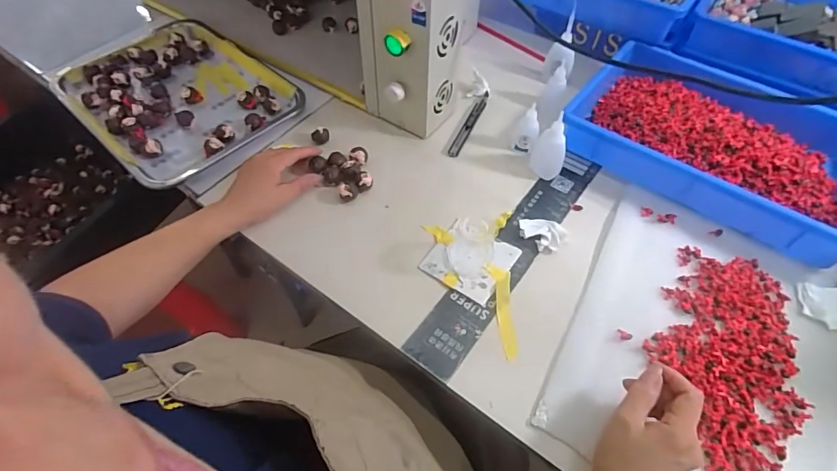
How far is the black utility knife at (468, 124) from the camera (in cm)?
66.1
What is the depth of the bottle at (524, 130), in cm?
61.5
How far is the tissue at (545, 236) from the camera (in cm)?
54.3
